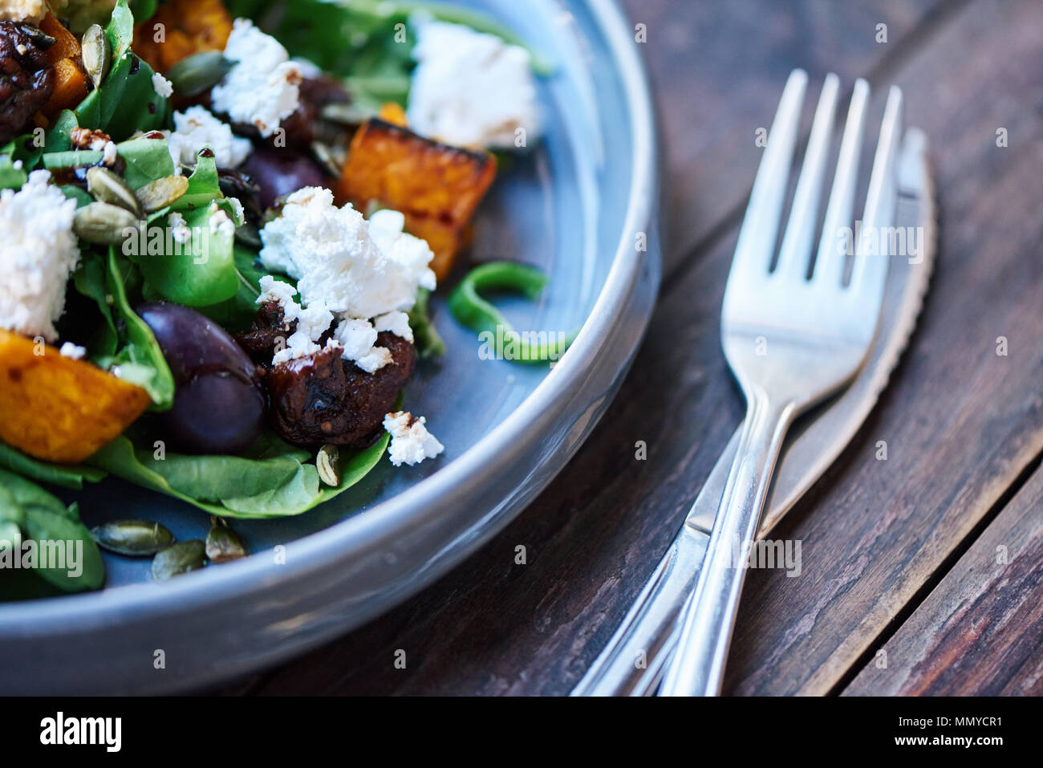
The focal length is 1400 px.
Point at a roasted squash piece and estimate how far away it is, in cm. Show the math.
Position in the image: (418, 184)
Edge pixels: (351, 144), (470, 217)
Size in the image = √((470 − 351)² + (217 − 144)²) = 140 px
Real size ≈ 2.6 cm
Distance from the camera = focal length × real size ÷ size in the image = 1400 × 2.6 ÷ 140 = 26.0 cm
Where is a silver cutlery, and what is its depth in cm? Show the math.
Position in the image: (785, 341)
Edge pixels: (691, 691), (858, 80)
Size in the image = √((858 − 691)² + (691 − 80)²) = 633 px
Real size ≈ 11.7 cm
Distance from the camera = focal length × real size ÷ size in the image = 1400 × 11.7 ÷ 633 = 25.9 cm
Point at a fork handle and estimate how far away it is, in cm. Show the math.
Position in the image: (723, 550)
Edge pixels: (687, 694), (771, 402)
Size in the image = √((771 − 687)² + (694 − 402)²) = 304 px
Real size ≈ 4.9 cm
Distance from the camera = focal length × real size ÷ size in the image = 1400 × 4.9 ÷ 304 = 22.6 cm
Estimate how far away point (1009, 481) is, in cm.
25.2
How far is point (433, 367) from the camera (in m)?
0.249
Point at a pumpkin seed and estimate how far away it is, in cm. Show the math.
Position in the image: (132, 536)
Edge pixels: (91, 534), (173, 538)
Size in the image = √((173 − 91)² + (538 − 534)²) = 82 px
Real size ≈ 1.3 cm
Distance from the camera = focal length × real size ÷ size in the image = 1400 × 1.3 ÷ 82 = 22.2 cm
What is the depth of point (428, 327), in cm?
24.9
